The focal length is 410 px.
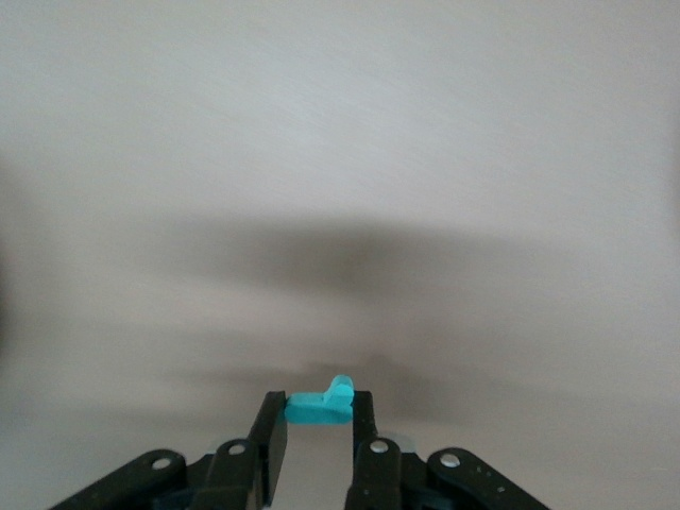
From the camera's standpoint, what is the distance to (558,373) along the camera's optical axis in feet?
0.672

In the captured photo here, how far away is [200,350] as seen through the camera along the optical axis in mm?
205

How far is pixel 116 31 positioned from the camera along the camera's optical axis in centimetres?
17.9

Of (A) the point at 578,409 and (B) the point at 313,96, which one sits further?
(A) the point at 578,409

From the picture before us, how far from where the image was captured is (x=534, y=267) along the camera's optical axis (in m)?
0.195

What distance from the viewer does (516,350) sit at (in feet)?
0.666

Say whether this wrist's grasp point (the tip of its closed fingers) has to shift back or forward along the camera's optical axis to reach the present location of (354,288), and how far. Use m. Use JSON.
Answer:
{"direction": "forward", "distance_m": 0.034}

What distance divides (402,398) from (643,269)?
13.2 cm

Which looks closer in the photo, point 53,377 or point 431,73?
point 431,73

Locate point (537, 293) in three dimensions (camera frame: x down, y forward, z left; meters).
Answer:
(0.016, 0.198, -0.093)

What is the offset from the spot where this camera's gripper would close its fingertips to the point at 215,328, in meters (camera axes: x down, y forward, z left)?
(-0.028, 0.039, 0.053)

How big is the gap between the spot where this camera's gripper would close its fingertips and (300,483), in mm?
80

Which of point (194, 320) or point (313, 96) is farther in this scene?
point (194, 320)

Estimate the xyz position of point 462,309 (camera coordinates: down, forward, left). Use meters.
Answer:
(0.024, 0.199, -0.058)

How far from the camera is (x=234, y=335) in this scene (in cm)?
20.3

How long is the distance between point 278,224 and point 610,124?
15.7cm

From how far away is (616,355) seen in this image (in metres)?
0.203

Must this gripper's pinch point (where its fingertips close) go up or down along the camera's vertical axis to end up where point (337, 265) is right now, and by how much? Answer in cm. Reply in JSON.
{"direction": "up", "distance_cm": 6.0}

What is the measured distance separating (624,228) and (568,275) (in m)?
0.033

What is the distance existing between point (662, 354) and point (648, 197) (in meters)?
0.079

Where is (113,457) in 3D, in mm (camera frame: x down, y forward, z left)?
(105, 217, 122)

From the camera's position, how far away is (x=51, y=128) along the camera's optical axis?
0.187 meters

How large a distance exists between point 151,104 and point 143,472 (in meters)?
0.152

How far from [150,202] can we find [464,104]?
15.1cm

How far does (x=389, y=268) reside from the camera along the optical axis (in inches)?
7.72
